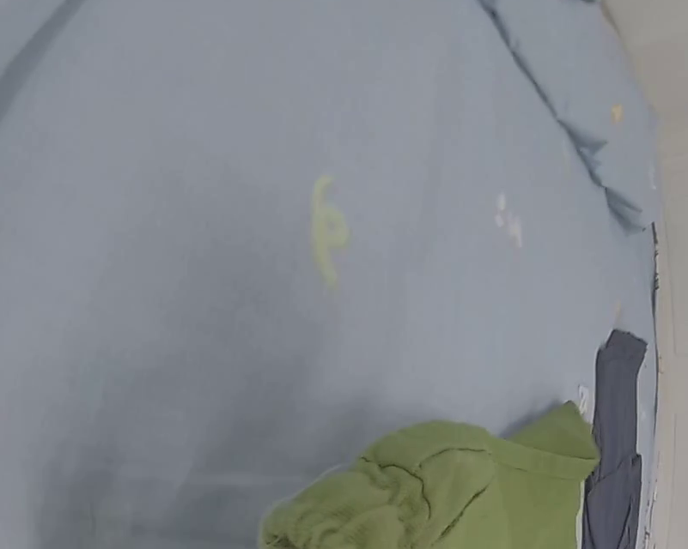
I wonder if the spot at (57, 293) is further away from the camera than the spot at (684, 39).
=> no
